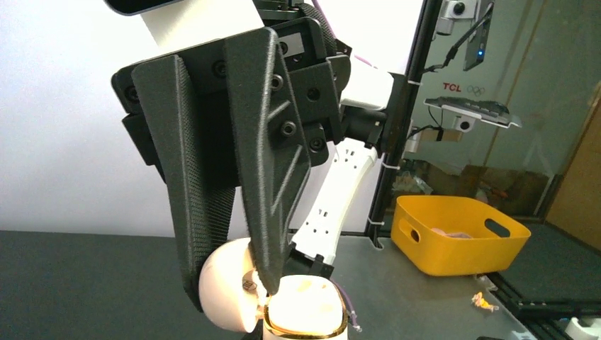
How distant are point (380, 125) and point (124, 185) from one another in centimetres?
58.5

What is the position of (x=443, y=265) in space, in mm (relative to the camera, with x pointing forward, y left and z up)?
(696, -318, -212)

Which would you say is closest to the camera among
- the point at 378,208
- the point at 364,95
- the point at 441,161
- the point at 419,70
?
the point at 364,95

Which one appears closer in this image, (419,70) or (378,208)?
(419,70)

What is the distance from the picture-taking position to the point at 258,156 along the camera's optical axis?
0.337 feet

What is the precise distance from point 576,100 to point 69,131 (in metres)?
3.817

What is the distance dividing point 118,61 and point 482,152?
3.145 meters

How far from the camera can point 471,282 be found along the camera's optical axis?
71.9 cm

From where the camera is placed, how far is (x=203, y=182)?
0.111m

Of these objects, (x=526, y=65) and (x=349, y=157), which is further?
(x=526, y=65)

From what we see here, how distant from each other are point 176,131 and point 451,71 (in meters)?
2.932

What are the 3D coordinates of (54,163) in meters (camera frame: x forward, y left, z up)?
(0.662, 0.540, 0.018)

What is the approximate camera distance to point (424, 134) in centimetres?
76.4

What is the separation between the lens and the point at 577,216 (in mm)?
3025

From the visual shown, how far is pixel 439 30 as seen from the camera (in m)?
0.674

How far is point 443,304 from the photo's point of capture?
0.631 m

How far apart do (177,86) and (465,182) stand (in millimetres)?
3413

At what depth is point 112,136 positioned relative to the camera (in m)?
0.662

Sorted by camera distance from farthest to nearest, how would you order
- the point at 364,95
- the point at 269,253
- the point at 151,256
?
the point at 151,256, the point at 364,95, the point at 269,253

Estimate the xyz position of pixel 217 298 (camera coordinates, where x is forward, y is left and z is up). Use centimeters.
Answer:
(8.6, 2.4, -3.5)

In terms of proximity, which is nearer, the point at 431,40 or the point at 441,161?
the point at 431,40

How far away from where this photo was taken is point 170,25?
5.33 inches

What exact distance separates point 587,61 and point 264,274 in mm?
3793
